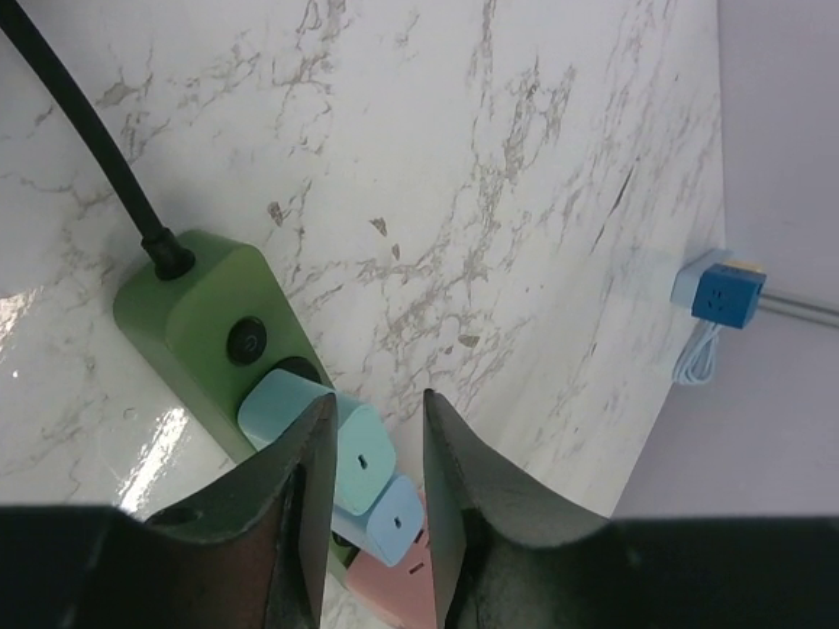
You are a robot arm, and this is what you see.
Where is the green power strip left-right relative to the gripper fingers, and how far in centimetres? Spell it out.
Five centimetres to the left
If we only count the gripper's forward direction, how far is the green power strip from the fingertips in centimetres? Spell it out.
Four centimetres
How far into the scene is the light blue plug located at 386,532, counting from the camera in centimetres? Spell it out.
Twenty-two centimetres
